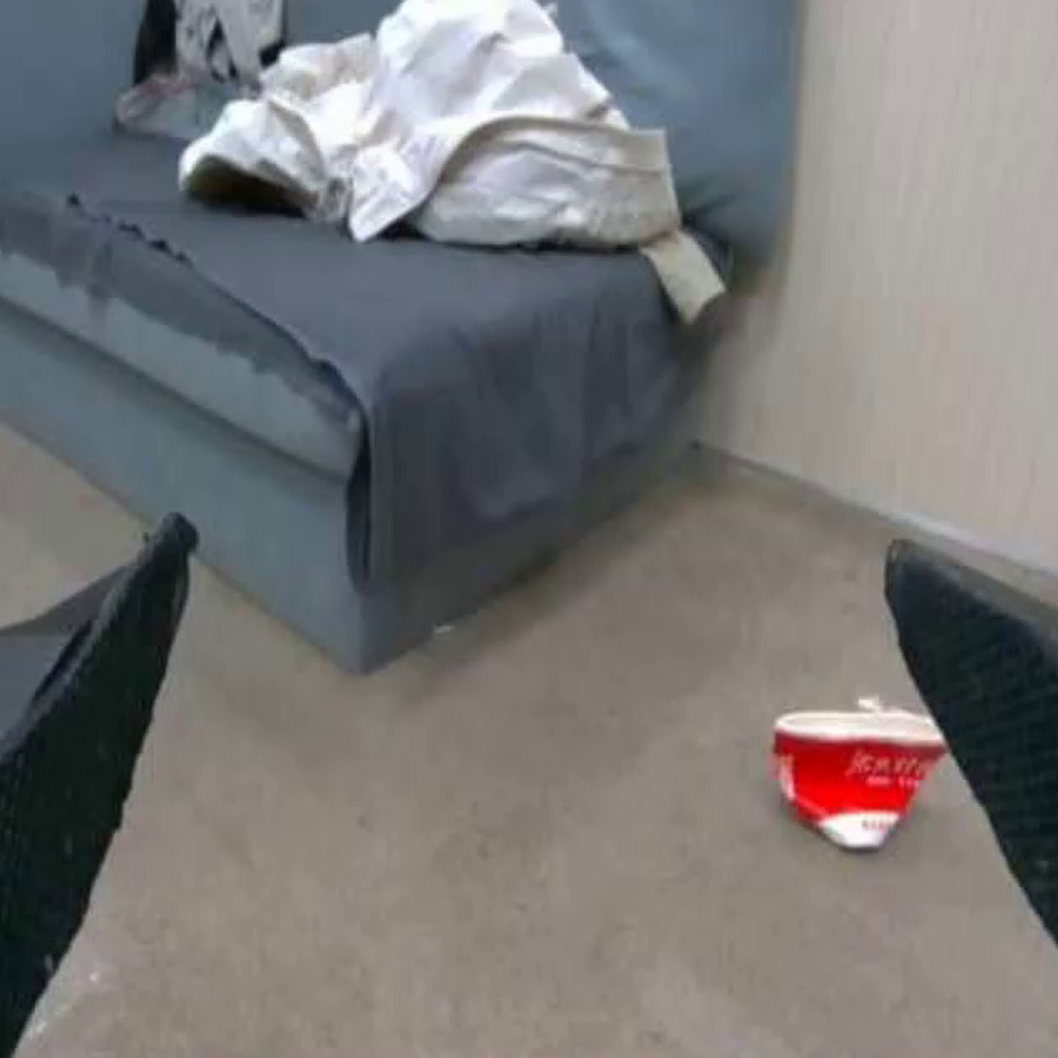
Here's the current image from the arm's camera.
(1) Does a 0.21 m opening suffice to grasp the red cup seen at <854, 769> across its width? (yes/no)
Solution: yes
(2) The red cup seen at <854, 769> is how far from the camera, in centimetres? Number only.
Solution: 69.1
